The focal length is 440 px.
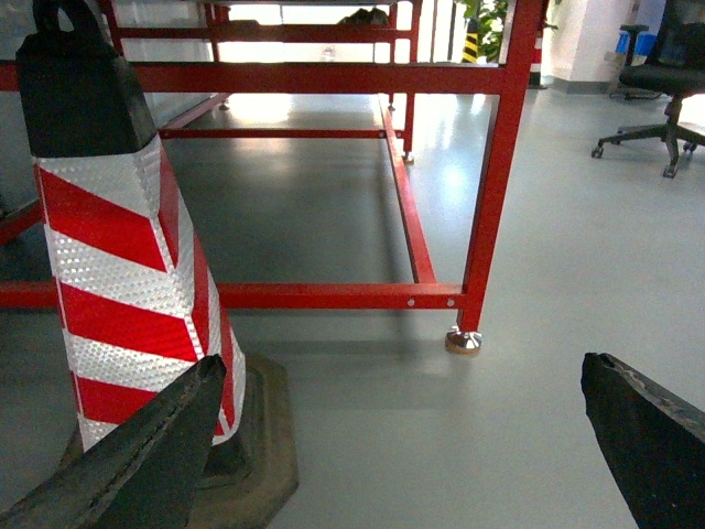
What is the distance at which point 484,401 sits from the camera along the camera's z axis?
86.1 centimetres

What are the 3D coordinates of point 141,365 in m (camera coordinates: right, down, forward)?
(-0.280, 0.118, 0.567)

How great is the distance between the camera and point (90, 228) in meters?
0.490

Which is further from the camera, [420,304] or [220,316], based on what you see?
[420,304]

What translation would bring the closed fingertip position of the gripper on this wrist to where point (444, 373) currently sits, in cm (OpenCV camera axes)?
(16.9, 18.5, 82.4)

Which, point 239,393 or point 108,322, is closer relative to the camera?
point 108,322

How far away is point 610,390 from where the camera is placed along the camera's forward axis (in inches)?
3.53

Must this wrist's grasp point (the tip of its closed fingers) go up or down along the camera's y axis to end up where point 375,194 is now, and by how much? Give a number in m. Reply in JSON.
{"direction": "up", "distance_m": 0.347}

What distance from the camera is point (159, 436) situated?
73 millimetres

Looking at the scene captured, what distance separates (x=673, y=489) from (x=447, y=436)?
76.7 cm

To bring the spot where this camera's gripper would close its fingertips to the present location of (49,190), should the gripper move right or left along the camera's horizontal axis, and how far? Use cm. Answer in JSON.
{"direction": "left", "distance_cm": 33.9}

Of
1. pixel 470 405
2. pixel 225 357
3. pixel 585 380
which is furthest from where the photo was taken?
pixel 470 405

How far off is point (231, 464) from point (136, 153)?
46.8cm

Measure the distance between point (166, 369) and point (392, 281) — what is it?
2.414 ft

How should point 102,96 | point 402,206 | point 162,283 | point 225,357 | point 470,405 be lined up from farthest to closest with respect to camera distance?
1. point 402,206
2. point 470,405
3. point 225,357
4. point 162,283
5. point 102,96

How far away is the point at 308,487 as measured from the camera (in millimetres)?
703

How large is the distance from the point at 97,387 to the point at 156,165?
0.295 metres

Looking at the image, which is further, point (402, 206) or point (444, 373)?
point (402, 206)

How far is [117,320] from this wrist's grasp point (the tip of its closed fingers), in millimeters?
532

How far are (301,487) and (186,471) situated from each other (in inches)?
27.27

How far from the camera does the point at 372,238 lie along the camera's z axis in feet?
4.780

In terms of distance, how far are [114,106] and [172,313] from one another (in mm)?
243

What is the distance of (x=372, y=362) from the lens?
95.2 cm

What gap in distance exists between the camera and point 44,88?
1.426 ft

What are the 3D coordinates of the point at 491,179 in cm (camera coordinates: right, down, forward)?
(23.2, -16.6, 77.4)

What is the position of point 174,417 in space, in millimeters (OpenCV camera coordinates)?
(-32, 25, 77)

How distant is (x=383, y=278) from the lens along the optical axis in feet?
4.061
